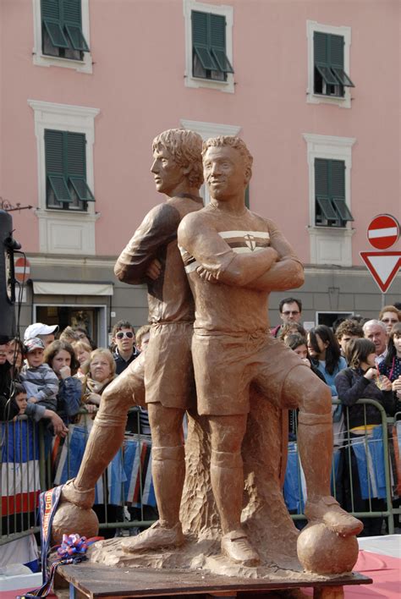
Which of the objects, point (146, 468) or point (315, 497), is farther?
point (146, 468)

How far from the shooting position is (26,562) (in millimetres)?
10303

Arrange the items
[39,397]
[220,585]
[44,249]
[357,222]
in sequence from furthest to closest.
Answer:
[357,222]
[44,249]
[39,397]
[220,585]

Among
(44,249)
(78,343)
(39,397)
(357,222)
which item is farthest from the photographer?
(357,222)

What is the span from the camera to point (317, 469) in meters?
7.04

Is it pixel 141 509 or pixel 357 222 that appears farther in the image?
pixel 357 222

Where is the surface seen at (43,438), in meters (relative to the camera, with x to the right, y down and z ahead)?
(-1.10, 0.97, 10.68)

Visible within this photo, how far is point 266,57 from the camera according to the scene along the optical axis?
3323 centimetres

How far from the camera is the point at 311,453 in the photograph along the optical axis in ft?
23.0

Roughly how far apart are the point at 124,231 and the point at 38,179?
92.5 inches

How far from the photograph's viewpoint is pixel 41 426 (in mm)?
10690

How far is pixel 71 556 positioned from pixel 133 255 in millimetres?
1511

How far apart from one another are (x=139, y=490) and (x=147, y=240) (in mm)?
4068

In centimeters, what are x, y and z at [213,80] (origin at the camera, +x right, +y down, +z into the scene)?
(28, -462, 3233)

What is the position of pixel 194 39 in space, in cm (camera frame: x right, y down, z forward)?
(-13, -545, 3204)

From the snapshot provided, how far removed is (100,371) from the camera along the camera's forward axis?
39.5 ft

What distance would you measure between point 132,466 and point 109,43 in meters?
20.2

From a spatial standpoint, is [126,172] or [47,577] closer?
[47,577]

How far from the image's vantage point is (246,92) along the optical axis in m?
33.0

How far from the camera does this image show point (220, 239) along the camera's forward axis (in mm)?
7112

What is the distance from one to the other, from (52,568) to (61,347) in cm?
505

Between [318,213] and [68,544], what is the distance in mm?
27406

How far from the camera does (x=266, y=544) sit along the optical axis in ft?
24.1
